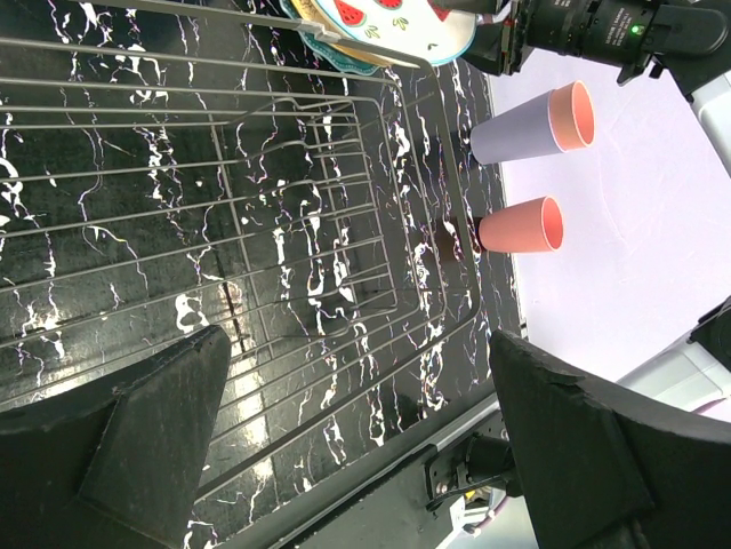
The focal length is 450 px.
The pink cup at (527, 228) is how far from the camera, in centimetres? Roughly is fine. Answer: 62
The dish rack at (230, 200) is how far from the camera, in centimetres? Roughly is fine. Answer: 37
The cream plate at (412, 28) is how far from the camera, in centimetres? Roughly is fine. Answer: 45
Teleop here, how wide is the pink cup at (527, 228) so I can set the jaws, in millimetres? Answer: 69
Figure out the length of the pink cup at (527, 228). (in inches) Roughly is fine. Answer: 5
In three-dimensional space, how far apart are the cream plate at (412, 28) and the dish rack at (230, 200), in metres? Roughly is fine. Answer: 0.26
